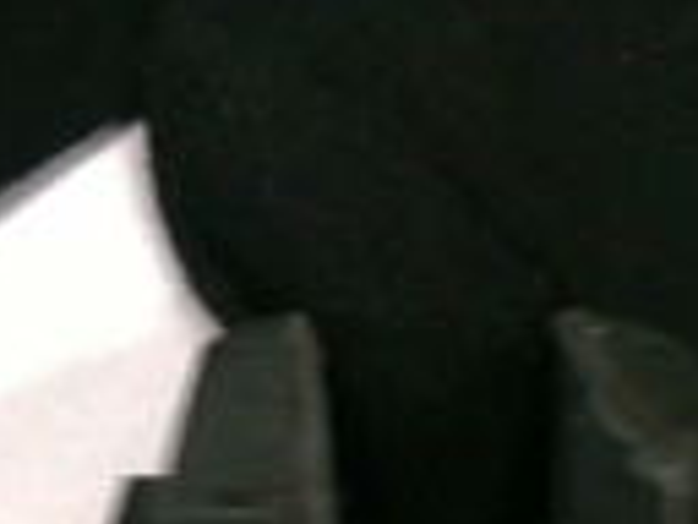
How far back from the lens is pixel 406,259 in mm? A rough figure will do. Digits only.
95
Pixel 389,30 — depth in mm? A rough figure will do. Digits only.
100
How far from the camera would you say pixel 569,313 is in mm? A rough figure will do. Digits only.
97
